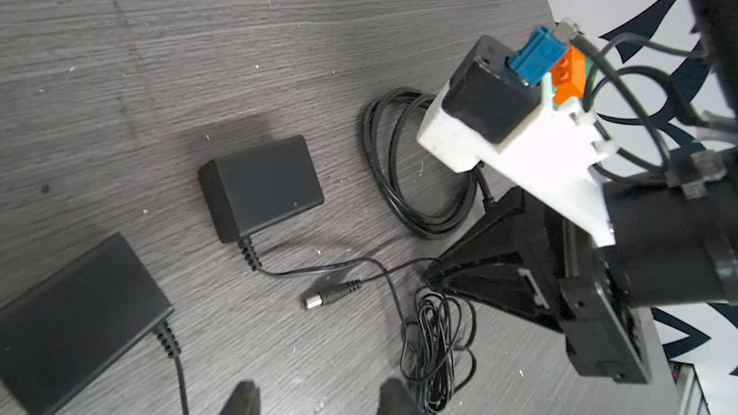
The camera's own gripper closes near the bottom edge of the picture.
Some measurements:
### tcp to the barrel plug at column 326, row 298 along the approach axis, how far
9.8 centimetres.

### In this image, is the small adapter at column 260, row 188 less than 6 centimetres from the tips of the fingers? True or false?
False.

### The gripper needs to line up with the barrel plug at column 326, row 298; what side-to-side move does that take?
Right 0.8 centimetres.

